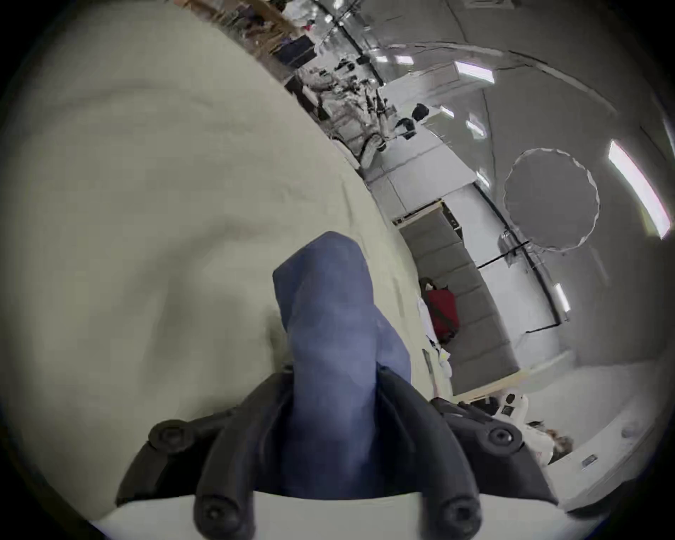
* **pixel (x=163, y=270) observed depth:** 9 cm.
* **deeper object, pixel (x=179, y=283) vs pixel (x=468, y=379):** Pixel (x=468, y=379).
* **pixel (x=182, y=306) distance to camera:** 9 cm.
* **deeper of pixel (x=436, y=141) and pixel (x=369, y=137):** Pixel (x=436, y=141).
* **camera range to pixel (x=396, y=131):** 194 cm.
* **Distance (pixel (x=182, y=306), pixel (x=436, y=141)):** 396 cm.
